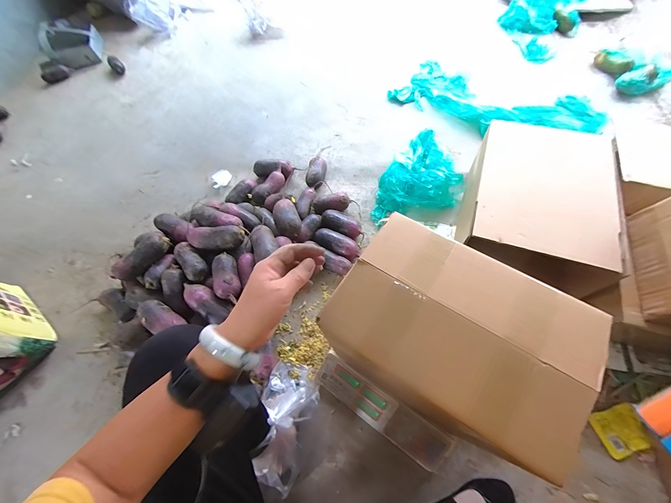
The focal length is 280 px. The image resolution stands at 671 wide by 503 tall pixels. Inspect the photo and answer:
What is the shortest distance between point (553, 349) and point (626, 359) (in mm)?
616

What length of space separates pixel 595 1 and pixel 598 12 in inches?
2.02

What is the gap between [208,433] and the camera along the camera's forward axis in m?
0.281

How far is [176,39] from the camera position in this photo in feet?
4.902

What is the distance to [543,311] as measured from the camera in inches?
13.23

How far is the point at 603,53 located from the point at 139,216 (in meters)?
2.025

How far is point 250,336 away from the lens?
298mm

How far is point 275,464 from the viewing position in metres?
0.536

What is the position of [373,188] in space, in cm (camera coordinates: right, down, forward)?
(13.0, -21.9, 97.8)

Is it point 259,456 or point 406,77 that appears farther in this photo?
point 406,77

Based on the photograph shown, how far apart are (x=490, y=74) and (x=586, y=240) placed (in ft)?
3.100

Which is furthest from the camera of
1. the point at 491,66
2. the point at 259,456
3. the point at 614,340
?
the point at 491,66

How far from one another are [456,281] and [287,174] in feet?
2.541

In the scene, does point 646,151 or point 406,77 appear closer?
point 646,151

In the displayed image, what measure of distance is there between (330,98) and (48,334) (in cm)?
122.5

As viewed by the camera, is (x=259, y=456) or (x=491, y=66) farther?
(x=491, y=66)

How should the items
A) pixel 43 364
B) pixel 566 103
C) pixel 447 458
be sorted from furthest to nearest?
pixel 566 103
pixel 43 364
pixel 447 458

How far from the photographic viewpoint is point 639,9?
1.386 meters

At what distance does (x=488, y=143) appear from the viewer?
77.6cm

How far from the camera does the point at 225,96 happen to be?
1.245m

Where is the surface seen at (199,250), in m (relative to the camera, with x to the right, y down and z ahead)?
(-0.360, -0.002, 0.748)

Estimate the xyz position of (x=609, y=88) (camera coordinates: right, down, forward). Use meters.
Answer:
(1.136, -0.679, 1.177)

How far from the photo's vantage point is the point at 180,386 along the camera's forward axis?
28.3 cm
